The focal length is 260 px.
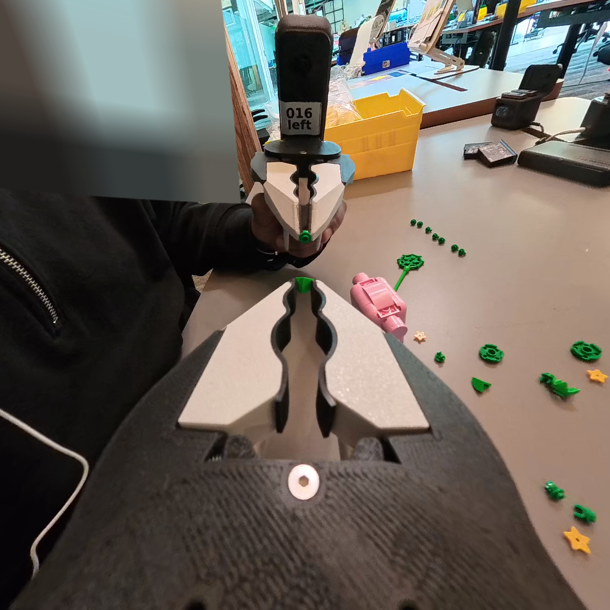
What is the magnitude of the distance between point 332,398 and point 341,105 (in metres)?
0.676

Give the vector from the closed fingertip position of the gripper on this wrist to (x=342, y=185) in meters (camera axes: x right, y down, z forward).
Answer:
(0.028, -0.075, 0.040)

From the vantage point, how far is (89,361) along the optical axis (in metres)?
0.201

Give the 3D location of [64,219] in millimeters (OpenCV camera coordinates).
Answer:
(-196, -70, 209)

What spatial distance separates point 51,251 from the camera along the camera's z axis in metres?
0.191

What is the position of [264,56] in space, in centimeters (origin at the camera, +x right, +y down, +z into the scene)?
(-73.1, -448.8, 462.1)

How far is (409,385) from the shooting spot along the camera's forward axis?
0.074 metres

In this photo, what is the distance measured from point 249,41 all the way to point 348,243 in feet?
20.948

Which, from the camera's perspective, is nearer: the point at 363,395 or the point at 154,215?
the point at 363,395

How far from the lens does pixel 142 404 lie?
2.72 inches

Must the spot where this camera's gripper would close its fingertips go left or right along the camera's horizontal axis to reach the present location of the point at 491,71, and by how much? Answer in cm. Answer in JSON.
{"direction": "right", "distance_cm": 61.6}

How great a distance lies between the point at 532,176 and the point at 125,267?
0.564 metres

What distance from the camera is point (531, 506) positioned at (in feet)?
0.472

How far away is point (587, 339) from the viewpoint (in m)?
0.202

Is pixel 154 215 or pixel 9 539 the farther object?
pixel 154 215

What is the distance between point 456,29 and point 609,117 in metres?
4.190

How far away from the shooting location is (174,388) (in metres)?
0.073

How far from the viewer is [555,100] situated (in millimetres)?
597

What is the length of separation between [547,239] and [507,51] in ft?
4.879

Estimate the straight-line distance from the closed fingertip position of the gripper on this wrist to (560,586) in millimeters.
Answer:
133

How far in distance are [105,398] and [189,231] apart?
24.6cm

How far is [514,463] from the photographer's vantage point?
15.9cm

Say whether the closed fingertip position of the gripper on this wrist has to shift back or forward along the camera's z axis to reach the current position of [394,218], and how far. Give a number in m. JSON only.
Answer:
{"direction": "forward", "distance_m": 0.235}

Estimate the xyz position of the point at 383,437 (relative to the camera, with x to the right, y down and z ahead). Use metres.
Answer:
(0.019, 0.032, 0.062)

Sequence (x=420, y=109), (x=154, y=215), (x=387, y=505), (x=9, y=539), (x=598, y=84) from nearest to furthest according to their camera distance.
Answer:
(x=387, y=505) → (x=9, y=539) → (x=154, y=215) → (x=420, y=109) → (x=598, y=84)

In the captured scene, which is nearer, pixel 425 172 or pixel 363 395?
pixel 363 395

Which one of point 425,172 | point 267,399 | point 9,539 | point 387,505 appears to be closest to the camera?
point 387,505
